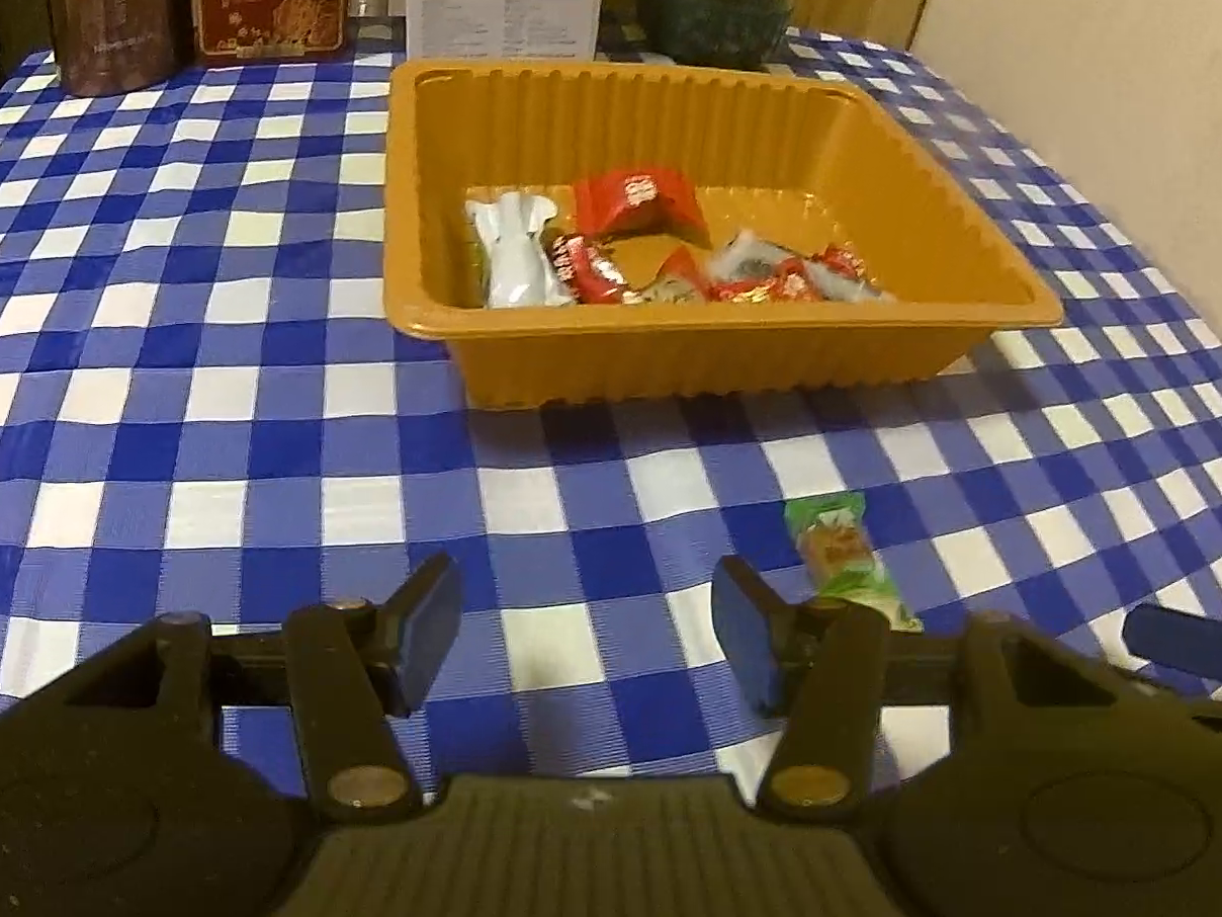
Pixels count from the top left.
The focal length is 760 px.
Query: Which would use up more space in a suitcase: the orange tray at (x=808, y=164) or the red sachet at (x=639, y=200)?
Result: The orange tray
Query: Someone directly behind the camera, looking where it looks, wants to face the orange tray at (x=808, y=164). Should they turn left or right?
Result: Right
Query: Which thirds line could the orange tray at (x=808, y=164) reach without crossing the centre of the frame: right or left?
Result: Right
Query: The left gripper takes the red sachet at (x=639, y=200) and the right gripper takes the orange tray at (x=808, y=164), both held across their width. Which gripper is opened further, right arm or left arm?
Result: Right arm
